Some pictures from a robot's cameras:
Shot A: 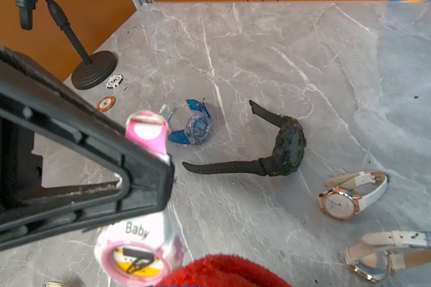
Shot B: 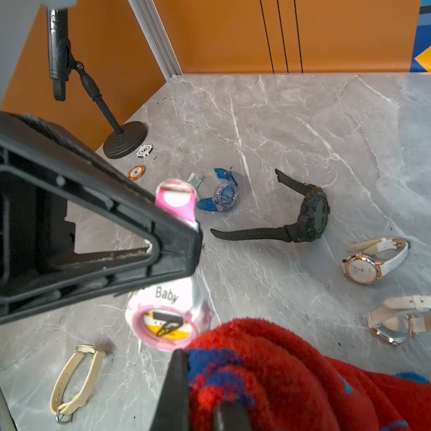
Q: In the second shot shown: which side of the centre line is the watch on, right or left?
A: right
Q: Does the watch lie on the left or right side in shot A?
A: right
